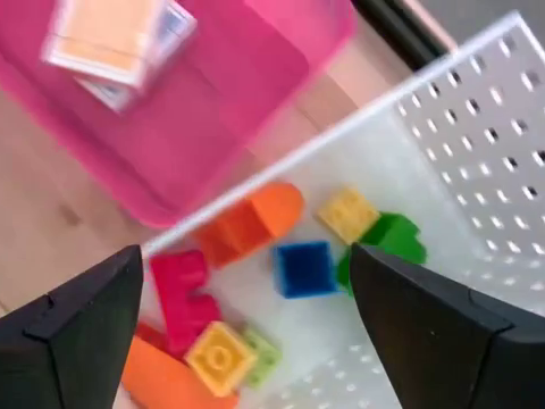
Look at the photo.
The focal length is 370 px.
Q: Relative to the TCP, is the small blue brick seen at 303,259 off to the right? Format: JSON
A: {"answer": true}
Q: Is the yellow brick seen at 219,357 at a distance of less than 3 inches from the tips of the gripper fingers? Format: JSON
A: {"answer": false}
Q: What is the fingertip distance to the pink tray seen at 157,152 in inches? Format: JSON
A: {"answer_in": 7.6}
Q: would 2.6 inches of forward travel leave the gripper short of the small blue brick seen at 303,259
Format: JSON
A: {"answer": true}
